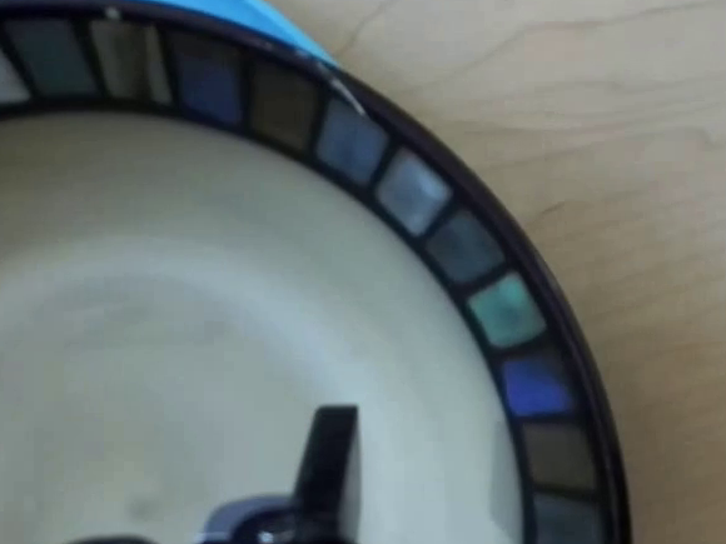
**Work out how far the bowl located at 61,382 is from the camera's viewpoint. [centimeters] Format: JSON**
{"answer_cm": 20.9}

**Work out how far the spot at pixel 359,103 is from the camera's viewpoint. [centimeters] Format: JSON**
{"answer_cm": 15.9}

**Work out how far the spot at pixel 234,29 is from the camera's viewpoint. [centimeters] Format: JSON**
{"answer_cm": 16.1}

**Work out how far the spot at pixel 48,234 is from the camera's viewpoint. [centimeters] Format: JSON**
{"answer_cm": 20.2}

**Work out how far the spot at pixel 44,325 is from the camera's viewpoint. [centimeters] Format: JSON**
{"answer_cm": 20.8}

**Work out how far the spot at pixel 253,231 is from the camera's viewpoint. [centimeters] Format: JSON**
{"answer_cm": 19.9}

